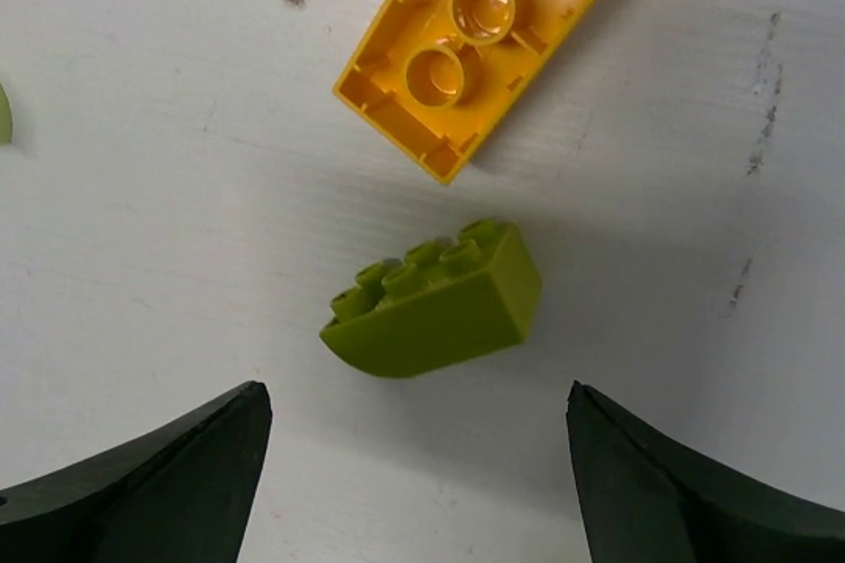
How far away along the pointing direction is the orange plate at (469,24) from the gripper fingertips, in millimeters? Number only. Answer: 41
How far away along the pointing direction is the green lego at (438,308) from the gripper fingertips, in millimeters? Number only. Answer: 8
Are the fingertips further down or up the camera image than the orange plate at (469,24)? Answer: down
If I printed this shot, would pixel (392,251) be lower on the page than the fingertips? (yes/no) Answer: no
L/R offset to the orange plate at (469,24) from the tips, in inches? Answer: right: 0.4
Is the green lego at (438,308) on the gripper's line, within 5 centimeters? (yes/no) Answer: yes
